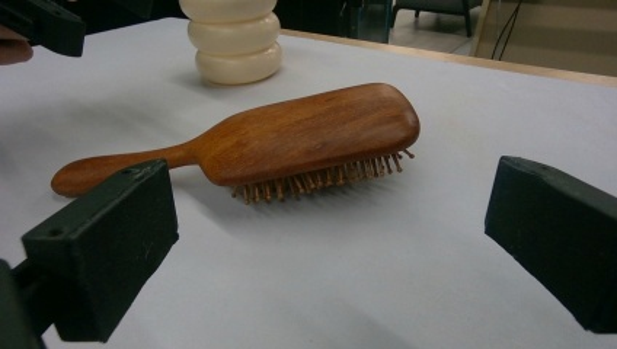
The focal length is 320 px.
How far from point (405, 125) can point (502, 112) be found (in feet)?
0.531

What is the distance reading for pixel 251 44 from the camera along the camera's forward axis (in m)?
0.334

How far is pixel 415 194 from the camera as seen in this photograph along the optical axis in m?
0.197

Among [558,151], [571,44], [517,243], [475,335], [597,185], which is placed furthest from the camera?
[571,44]

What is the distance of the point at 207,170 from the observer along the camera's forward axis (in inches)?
6.98

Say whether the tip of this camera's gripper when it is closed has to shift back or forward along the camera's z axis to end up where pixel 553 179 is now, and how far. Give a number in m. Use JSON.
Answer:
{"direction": "back", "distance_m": 0.041}

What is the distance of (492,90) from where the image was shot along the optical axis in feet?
1.024

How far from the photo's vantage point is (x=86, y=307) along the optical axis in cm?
5.9

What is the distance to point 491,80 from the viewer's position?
13.17 inches

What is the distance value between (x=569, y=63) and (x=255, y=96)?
1356mm

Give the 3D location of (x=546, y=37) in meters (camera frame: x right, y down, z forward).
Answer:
(0.892, -0.513, 1.174)

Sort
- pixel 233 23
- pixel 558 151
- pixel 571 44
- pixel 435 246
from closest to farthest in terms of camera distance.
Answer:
pixel 435 246
pixel 558 151
pixel 233 23
pixel 571 44

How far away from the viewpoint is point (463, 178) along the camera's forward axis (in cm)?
20.7

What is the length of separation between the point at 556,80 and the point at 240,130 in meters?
0.334

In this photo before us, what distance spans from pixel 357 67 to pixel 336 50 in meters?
0.080

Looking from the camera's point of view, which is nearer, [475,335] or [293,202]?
[475,335]

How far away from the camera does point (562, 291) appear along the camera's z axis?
71 millimetres

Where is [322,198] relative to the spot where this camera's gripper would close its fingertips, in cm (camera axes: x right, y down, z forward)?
(0.0, 0.9, 8.7)

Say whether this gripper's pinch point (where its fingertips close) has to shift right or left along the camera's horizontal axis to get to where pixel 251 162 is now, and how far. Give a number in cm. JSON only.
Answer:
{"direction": "left", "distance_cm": 3.9}

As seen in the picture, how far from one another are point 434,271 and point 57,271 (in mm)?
146

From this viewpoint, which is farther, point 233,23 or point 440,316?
point 233,23

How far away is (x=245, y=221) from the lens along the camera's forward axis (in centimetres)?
18.6

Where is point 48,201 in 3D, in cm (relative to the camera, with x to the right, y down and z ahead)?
(-17.5, 1.8, 21.1)

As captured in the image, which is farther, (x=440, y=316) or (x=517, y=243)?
(x=440, y=316)

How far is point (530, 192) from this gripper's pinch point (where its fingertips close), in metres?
0.058

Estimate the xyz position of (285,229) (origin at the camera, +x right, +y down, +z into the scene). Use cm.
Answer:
(-1.3, 3.1, 18.0)

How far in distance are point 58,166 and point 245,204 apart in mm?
162
